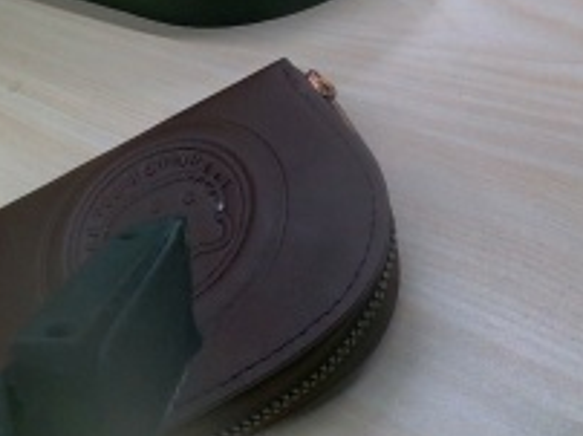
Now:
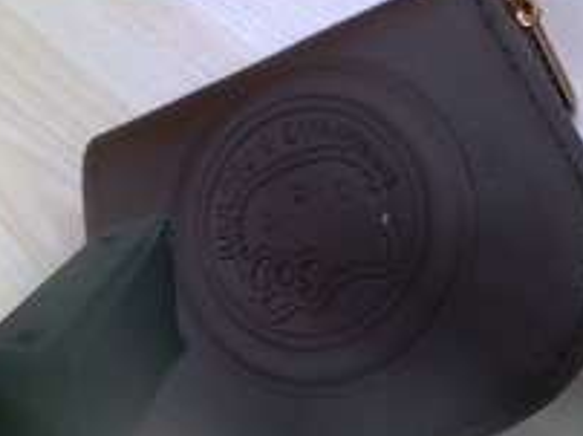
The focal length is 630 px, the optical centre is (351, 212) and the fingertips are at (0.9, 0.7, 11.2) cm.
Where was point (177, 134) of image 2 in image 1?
[60, 191]
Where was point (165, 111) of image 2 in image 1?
[52, 181]
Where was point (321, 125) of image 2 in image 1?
[175, 159]
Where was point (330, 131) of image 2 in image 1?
[181, 161]
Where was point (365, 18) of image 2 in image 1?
[211, 96]
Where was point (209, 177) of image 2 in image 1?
[83, 210]
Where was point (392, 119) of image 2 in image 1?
[228, 147]
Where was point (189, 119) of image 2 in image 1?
[71, 180]
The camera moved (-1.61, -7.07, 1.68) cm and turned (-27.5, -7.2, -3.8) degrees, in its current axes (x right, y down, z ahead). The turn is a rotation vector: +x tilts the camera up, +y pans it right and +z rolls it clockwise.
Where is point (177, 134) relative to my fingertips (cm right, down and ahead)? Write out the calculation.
Match in image 1: (60, 191)
Lens distortion: small
With the camera's turn undone = (60, 191) rotated by (27.5, 7.2, 3.8) degrees = (130, -153)
Parallax in y = -153 - 134 = -287 px
Pixels from centre = -153 - 212 = -365 px
Depth = (focal length * move down - pixels from centre * move ahead) / parallax = (630 * (-7.07) - (-365) * 1.68) / (-287) = (-4454.1 - (-613.2)) / (-287) = -3840.9 / (-287) = 13.4 cm
Right of the camera = (x - centre x) * depth / focal length = (177 - 351) * 13.4 / 630 = -3.7 cm
Down from the camera = (y - centre y) * depth / focal length = (134 - 212) * 13.4 / 630 = -1.7 cm
From the fingertips = (right, down, depth) - fingertips = (-3.7, -1.7, 13.4) - (0.9, 0.7, 11.2) = (-4.6, -2.4, 2.2) cm
Between the fingers? no
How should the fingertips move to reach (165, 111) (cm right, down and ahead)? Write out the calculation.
Match in image 1: (52, 181)
Lens distortion: small
With the camera's turn undone = (52, 181) rotated by (27.5, 7.2, 3.8) degrees = (120, -166)
Parallax in y = -166 - 111 = -277 px
Pixels from centre = -166 - 212 = -378 px
Depth = (focal length * move down - pixels from centre * move ahead) / parallax = (630 * (-7.07) - (-378) * 1.68) / (-277) = (-4454.1 - (-635.04)) / (-277) = -3819.06 / (-277) = 13.8 cm
Right of the camera = (x - centre x) * depth / focal length = (165 - 351) * 13.8 / 630 = -4.1 cm
Down from the camera = (y - centre y) * depth / focal length = (111 - 212) * 13.8 / 630 = -2.2 cm
From the fingertips = (right, down, depth) - fingertips = (-4.1, -2.2, 13.8) - (0.9, 0.7, 11.2) = (-5.0, -2.9, 2.6) cm
Between the fingers? no
